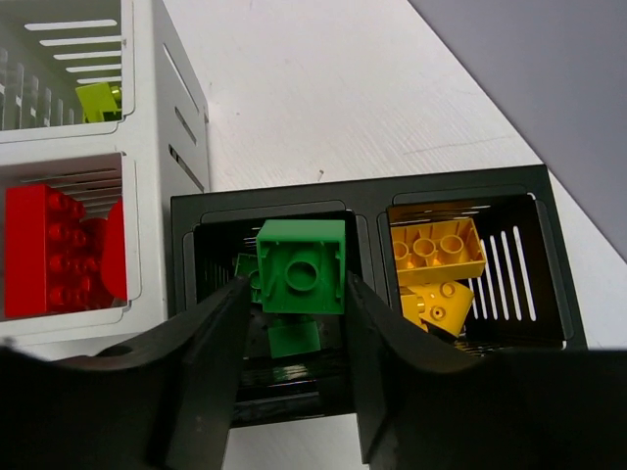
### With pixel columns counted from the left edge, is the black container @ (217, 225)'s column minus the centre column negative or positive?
negative

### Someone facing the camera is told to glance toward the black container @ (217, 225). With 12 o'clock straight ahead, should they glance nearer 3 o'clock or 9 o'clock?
3 o'clock

